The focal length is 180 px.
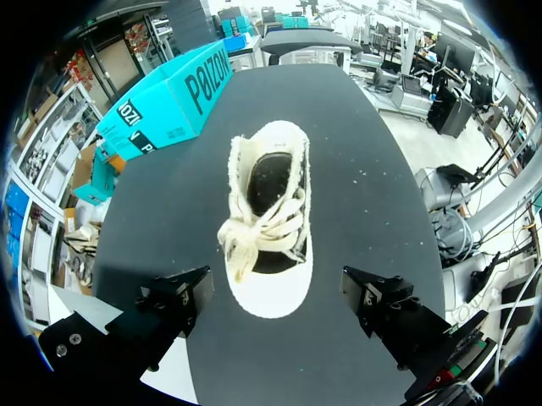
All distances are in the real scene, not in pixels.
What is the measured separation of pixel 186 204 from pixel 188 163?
3.74 inches

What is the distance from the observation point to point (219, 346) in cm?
16.6

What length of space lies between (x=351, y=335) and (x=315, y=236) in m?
0.14

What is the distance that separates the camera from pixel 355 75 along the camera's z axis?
5.783ft

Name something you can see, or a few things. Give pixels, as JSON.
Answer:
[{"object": "laces", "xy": [254, 233]}]

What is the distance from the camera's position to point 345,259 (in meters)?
0.20

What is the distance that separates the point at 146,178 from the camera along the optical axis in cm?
31.7

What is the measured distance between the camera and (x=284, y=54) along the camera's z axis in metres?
0.89

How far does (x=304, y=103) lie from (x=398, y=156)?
0.768ft

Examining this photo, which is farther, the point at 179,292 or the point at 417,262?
the point at 417,262

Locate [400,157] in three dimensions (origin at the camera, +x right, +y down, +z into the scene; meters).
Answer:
(0.224, -0.091, 0.258)

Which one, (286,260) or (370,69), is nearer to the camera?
(286,260)

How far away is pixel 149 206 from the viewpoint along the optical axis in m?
0.28

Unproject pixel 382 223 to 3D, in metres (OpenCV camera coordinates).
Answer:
(0.144, 0.021, 0.212)

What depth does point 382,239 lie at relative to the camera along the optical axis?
0.665ft

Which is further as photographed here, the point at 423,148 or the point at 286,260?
the point at 423,148

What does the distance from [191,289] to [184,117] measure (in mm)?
344

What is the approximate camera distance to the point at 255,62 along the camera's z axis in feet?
3.24
